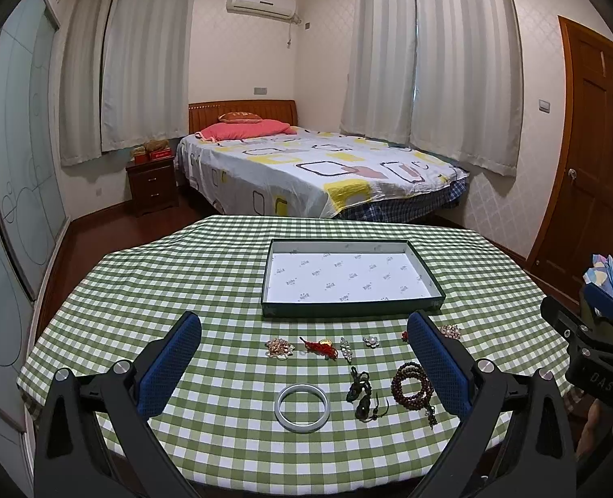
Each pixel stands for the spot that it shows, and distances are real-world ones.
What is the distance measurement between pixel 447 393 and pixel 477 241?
0.820 metres

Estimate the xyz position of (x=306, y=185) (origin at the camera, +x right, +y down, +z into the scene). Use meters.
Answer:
(0.000, -0.219, 0.841)

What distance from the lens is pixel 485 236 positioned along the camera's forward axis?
161.5 centimetres

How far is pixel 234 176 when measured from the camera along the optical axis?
123.9 cm

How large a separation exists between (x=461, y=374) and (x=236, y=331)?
36.2cm

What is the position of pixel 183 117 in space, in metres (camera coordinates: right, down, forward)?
(-1.214, -1.283, 1.988)

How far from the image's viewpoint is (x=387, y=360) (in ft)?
1.093

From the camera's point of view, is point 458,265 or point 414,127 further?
point 414,127

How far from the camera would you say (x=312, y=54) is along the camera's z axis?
2308mm

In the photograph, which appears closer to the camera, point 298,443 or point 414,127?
point 298,443

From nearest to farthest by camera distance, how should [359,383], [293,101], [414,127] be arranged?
[359,383], [414,127], [293,101]

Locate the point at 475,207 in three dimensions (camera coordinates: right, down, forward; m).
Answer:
(1.327, -0.317, 1.616)

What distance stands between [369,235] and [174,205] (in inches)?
80.12

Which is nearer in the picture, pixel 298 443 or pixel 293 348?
pixel 298 443

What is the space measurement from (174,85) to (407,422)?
2734 millimetres

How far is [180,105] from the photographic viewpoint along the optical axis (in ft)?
6.250

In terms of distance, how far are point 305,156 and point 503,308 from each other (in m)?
1.108

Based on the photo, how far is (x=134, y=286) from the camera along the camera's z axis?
0.437 meters

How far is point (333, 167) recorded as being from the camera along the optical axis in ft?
3.427

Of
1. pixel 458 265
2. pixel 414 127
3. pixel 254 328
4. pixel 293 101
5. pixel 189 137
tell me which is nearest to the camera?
pixel 254 328

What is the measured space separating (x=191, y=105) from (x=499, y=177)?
112.43 inches

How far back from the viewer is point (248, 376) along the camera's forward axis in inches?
12.00

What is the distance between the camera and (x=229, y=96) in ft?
7.566
